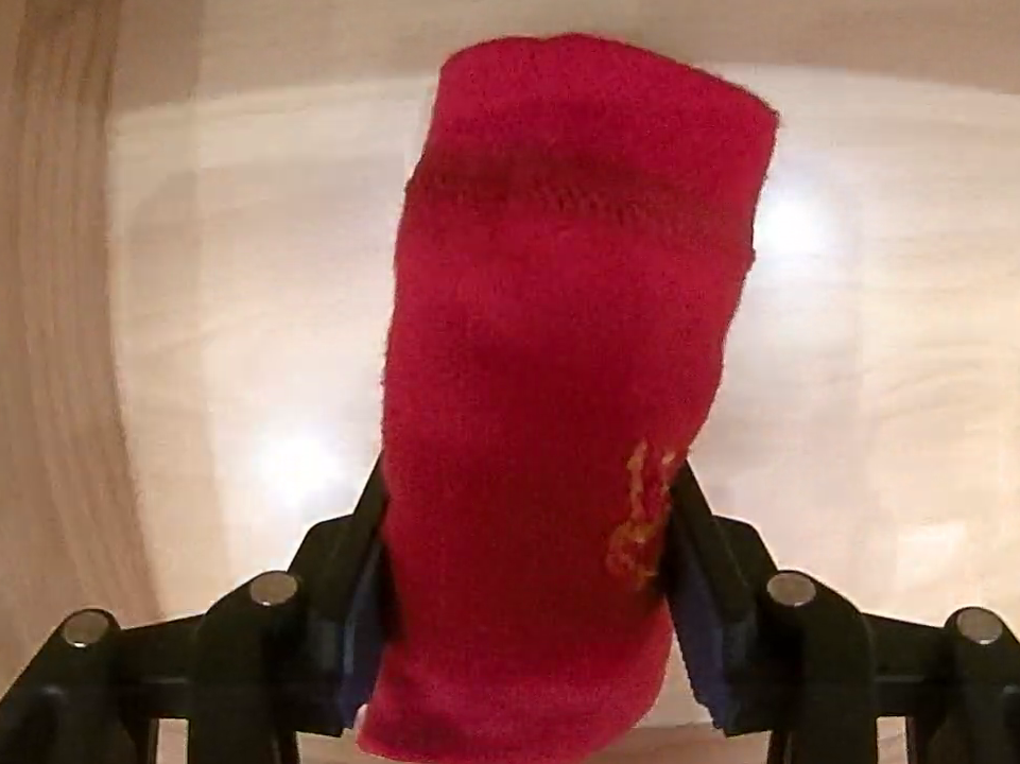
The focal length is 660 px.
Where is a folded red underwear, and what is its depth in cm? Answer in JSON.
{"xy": [573, 375], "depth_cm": 9.0}
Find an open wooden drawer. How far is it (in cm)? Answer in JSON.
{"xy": [11, 215], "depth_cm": 10.2}
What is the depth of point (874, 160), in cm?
13.5
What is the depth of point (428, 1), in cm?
13.8
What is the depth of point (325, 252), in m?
0.14
